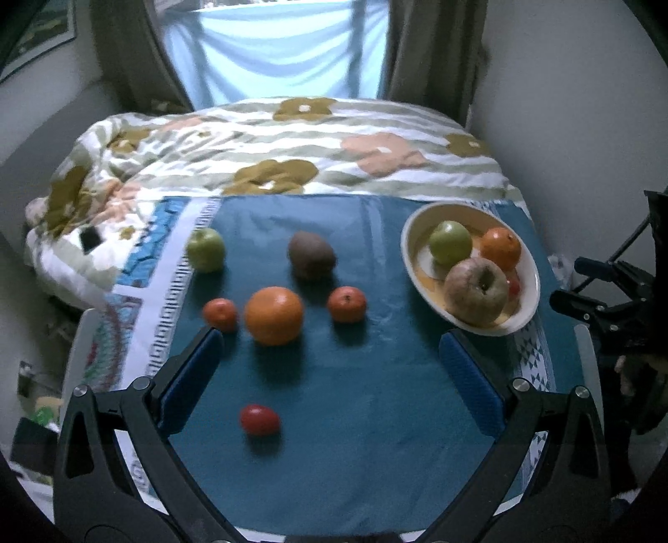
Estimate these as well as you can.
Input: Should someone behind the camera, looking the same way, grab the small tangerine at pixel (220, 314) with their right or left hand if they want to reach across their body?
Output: Right
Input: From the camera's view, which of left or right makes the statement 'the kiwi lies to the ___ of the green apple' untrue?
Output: Left
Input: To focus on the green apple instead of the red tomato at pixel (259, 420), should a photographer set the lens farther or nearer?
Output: Farther
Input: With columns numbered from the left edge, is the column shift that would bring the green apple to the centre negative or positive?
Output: Positive
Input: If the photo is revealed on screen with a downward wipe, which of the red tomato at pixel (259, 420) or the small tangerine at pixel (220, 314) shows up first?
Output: The small tangerine
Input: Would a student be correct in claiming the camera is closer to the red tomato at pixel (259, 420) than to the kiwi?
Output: Yes
